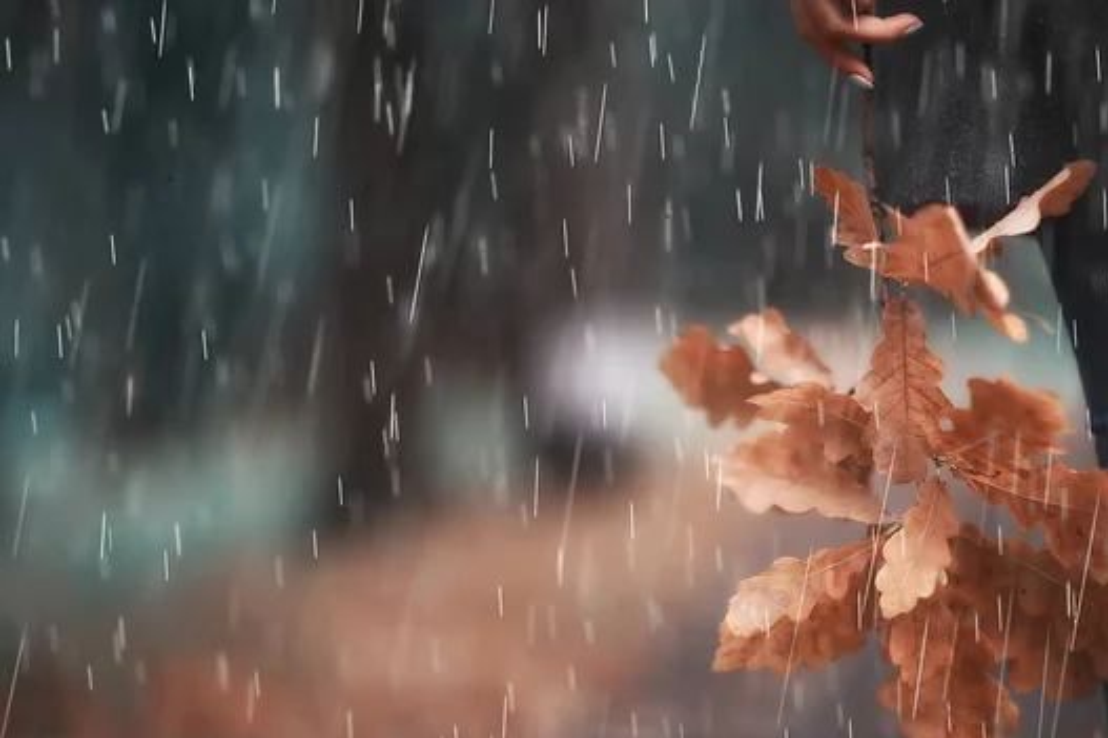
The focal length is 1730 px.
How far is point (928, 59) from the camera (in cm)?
122.4
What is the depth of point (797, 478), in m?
1.003
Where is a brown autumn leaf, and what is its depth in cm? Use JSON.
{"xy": [1054, 617], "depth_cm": 103.3}
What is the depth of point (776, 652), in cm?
102.9
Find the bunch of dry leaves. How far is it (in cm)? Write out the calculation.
Pixel: (924, 549)
Opposite edges: (814, 171), (1016, 722)
Span in pixels = √((1016 - 814)² + (722 - 171)²) = 587 px
Real span ≈ 34.2 cm
Distance = focal length × real span / span in pixels = 1730 × 34.2 / 587 = 100.8 cm
